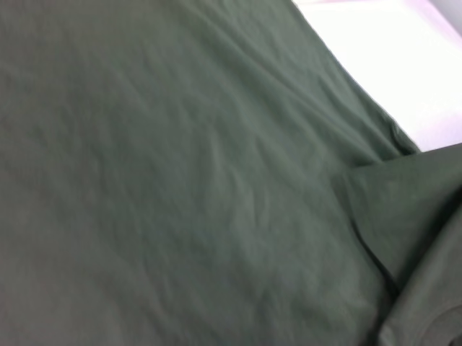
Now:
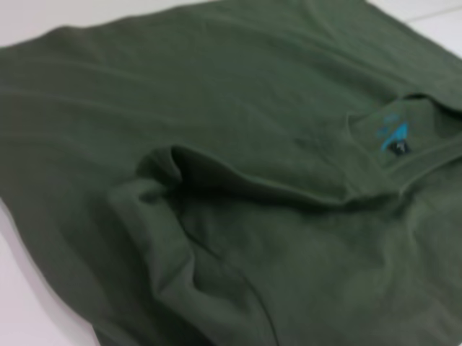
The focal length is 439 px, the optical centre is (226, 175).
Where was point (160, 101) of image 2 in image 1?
[12, 48]
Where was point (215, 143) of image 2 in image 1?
[69, 113]
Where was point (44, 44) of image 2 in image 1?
out of view
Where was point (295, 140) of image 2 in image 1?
[157, 125]
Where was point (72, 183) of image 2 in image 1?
out of view
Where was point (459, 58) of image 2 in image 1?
[332, 60]
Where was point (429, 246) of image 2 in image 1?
[256, 250]
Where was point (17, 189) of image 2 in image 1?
out of view
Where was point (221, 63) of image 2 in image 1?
[95, 13]
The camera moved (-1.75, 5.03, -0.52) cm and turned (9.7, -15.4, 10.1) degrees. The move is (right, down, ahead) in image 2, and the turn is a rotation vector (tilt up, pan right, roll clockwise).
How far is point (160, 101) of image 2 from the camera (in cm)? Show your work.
Match in image 1: (12, 48)
Lens distortion: small
Corrected for the turn = (12, 48) rotated by (-9.7, 15.4, -10.1) degrees = (137, 158)
Disparity in y = 158 − 101 = 57 px
Pixels from centre = 158 − 175 = -17 px
Depth = (focal length × move down − pixels from centre × move ahead) ÷ disparity = (439 × 5.03 − (-17) × (-0.52)) ÷ 57 = (2208.17 − 8.84) ÷ 57 = 2199.33 ÷ 57 = 38.6 cm
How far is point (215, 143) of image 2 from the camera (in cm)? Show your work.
Match in image 1: (69, 113)
Lens distortion: small
Corrected for the turn = (69, 113) rotated by (-9.7, 15.4, -10.1) degrees = (192, 206)
Disparity in y = 206 − 143 = 63 px
Pixels from centre = 206 − 175 = 31 px
Depth = (focal length × move down − pixels from centre × move ahead) ÷ disparity = (439 × 5.03 − 31 × (-0.52)) ÷ 63 = (2208.17 − (-16.12)) ÷ 63 = 2224.29 ÷ 63 = 35.3 cm
